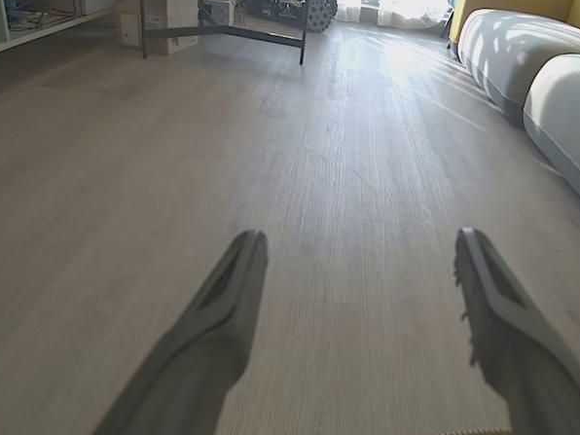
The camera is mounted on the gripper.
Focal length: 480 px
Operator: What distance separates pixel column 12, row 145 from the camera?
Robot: 133.6 cm
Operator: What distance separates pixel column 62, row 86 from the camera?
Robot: 175.5 cm
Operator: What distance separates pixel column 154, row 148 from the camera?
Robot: 139.2 cm
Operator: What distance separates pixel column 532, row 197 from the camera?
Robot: 130.3 cm
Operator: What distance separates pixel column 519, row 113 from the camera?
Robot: 176.7 cm
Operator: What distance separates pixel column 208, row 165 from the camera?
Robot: 132.3 cm
